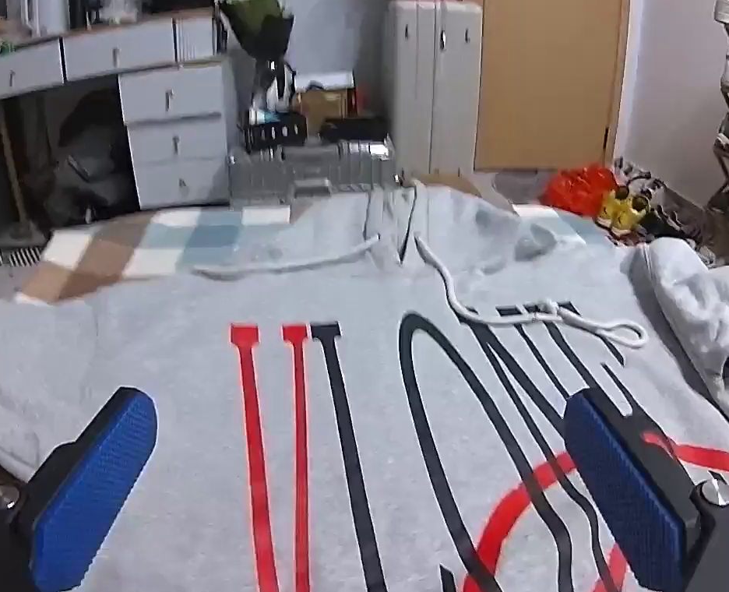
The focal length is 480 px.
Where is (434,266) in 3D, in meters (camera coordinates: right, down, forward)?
(0.069, -0.028, 0.471)

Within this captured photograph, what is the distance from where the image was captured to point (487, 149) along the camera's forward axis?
192.9 centimetres

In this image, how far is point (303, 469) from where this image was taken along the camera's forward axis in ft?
0.918

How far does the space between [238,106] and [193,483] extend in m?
1.483

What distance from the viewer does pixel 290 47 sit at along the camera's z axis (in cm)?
159.7

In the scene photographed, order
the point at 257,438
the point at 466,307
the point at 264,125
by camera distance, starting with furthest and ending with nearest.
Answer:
the point at 264,125
the point at 466,307
the point at 257,438

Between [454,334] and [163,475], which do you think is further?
[454,334]

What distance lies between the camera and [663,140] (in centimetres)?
166.7

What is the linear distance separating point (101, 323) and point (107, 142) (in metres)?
1.324

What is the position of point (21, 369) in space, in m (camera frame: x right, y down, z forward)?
(-0.261, 0.062, 0.297)

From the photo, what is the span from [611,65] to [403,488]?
215.2cm

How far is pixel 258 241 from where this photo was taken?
510 millimetres

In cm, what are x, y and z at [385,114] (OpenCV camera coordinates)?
(7.0, -57.4, 145.6)

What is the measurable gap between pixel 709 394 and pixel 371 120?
110.8cm

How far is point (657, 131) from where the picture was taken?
5.563ft

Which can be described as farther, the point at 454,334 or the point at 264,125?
the point at 264,125

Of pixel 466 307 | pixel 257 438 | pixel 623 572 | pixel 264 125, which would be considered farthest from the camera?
pixel 264 125

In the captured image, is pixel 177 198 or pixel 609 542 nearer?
pixel 609 542

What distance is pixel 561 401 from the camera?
0.326 metres

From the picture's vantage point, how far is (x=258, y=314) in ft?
1.337

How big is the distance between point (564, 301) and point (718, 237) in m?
1.322

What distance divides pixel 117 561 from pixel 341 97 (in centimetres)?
129.1

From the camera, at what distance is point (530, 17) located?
1.622 metres
